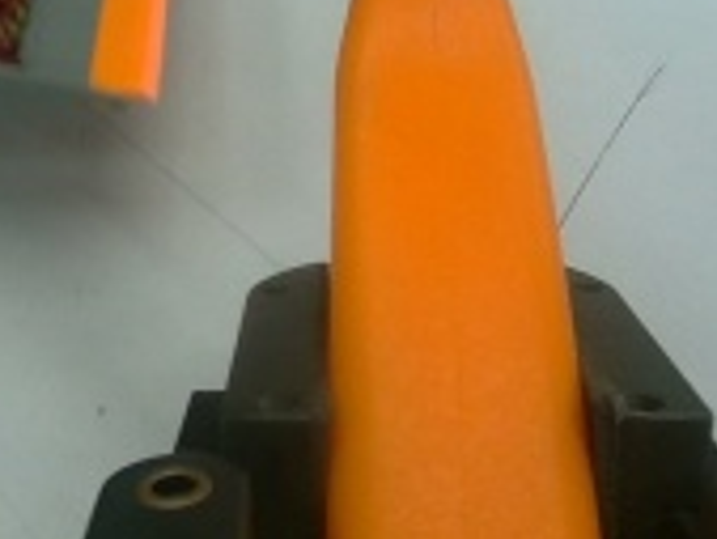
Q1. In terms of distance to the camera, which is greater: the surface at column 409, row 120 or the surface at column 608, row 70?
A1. The surface at column 608, row 70.

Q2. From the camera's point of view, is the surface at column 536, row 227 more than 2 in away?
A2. Yes.

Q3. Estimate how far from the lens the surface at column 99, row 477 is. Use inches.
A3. ~8.5 in.

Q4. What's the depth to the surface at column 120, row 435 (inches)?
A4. ~8.8 in.

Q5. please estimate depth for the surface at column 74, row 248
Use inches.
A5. ~10.4 in.

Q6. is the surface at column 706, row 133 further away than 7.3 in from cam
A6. Yes.

